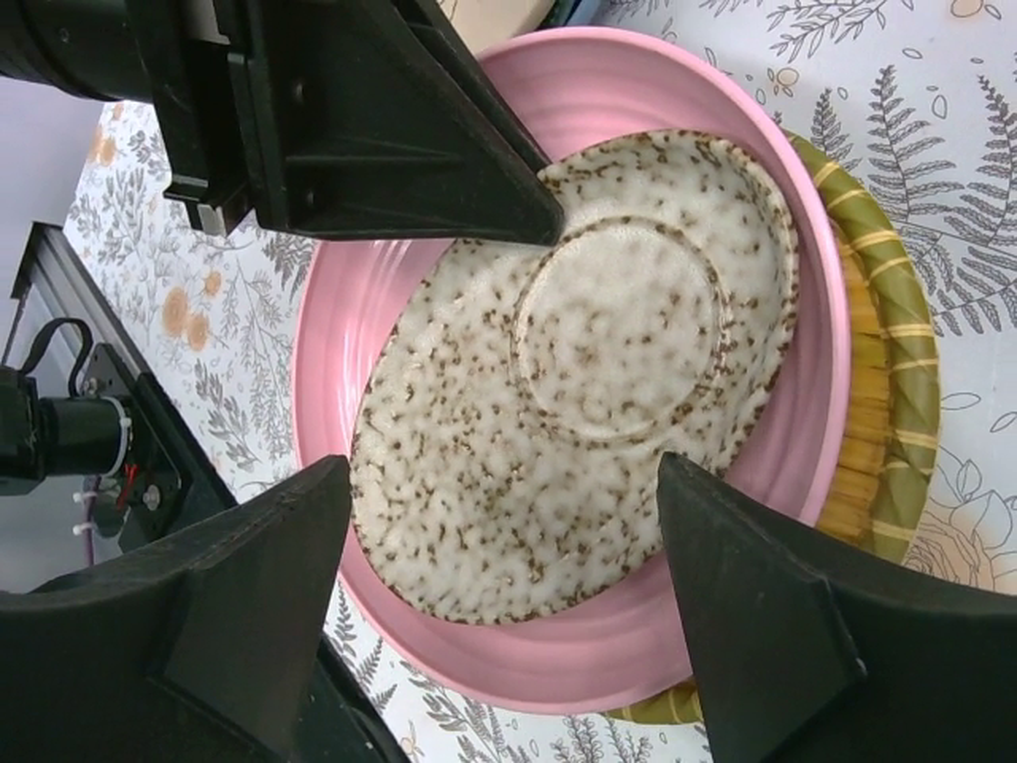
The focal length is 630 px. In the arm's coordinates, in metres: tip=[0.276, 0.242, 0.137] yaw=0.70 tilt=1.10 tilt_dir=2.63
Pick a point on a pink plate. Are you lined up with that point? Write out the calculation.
Pink plate: pixel (583, 86)
Spot straight below the gripper: (584, 467)
Offset right in the picture ≈ 0.008 m
Offset up in the picture ≈ 0.111 m
Picture right, in the arm's axes = (cos(yaw), sin(yaw)) = (cos(0.70), sin(0.70)) = (0.765, 0.644)
Picture up, in the arm's axes = (-sin(yaw), cos(yaw)) = (-0.644, 0.765)
Move = offset right · picture right + offset up · picture up = 0.008 · (0.765, 0.644) + 0.111 · (-0.644, 0.765) = (-0.065, 0.090) m
New position = tip + move = (0.276, 0.242) + (-0.065, 0.090) = (0.211, 0.332) m
Length of the move = √((-0.065)² + 0.090²) = 0.111 m
Lined up (within 0.02 m)? 0.111 ≥ 0.02, so no
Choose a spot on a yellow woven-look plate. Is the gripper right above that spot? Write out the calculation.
Yellow woven-look plate: pixel (877, 496)
Spot straight below the gripper: (584, 467)
Offset right in the picture ≈ 0.076 m
Offset up in the picture ≈ -0.006 m
Picture right, in the arm's axes = (cos(yaw), sin(yaw)) = (cos(0.70), sin(0.70)) = (0.765, 0.644)
Picture up, in the arm's axes = (-sin(yaw), cos(yaw)) = (-0.644, 0.765)
Move = offset right · picture right + offset up · picture up = 0.076 · (0.765, 0.644) + (-0.006) · (-0.644, 0.765) = (0.062, 0.044) m
New position = tip + move = (0.276, 0.242) + (0.062, 0.044) = (0.338, 0.286) m
Length of the move = √(0.062² + 0.044²) = 0.076 m
Lined up (within 0.02 m)? 0.076 ≥ 0.02, so no
